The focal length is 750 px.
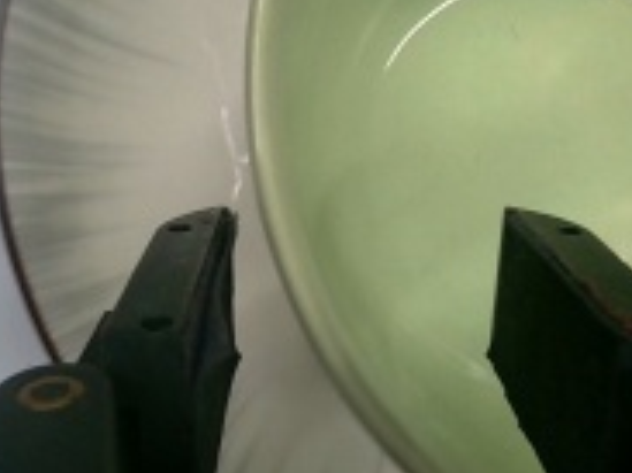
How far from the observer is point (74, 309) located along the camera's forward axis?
0.145 m

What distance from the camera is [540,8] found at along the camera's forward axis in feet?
0.583

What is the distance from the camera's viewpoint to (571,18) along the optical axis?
17.9 centimetres

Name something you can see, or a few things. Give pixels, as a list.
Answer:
- bowl (526, 163)

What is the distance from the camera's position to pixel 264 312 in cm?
15.9

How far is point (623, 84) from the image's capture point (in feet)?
0.593

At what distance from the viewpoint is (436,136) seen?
17.3 cm

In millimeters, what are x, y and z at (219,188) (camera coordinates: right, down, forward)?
(-21, -11, 164)

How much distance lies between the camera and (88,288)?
0.148 m

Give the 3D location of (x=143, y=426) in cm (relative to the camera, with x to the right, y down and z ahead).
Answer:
(-1.6, 1.8, 7.0)

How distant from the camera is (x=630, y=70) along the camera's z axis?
0.181m
